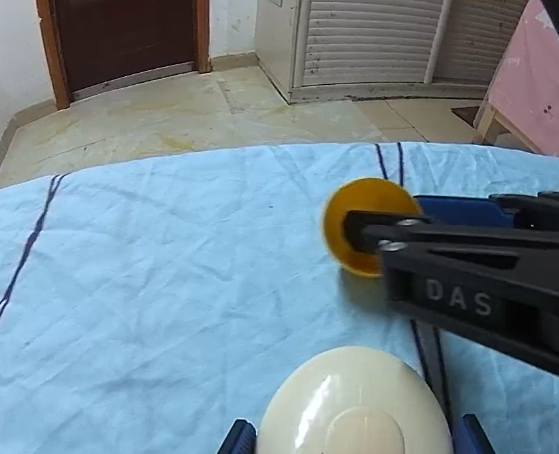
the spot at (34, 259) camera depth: 0.188 meters
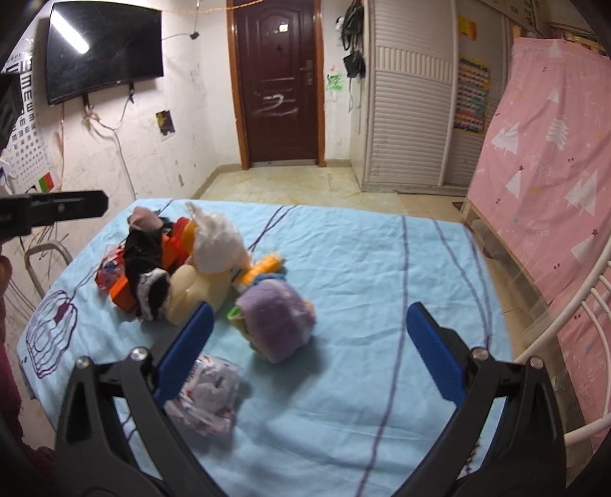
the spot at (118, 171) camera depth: 0.941 meters
